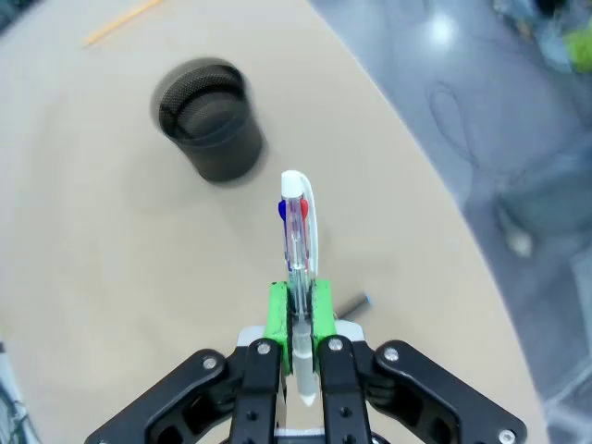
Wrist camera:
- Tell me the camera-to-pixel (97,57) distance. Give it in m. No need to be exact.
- The depth of pixel (97,57) is 0.38 m.
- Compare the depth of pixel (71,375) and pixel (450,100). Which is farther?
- In this photo, of pixel (71,375) and pixel (450,100), the more distant one is pixel (450,100).
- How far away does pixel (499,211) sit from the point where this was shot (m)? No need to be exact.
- The estimated depth of pixel (499,211) from the camera is 1.19 m.
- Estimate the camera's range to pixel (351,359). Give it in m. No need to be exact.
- Along the camera's viewing axis, pixel (351,359) is 0.09 m out.
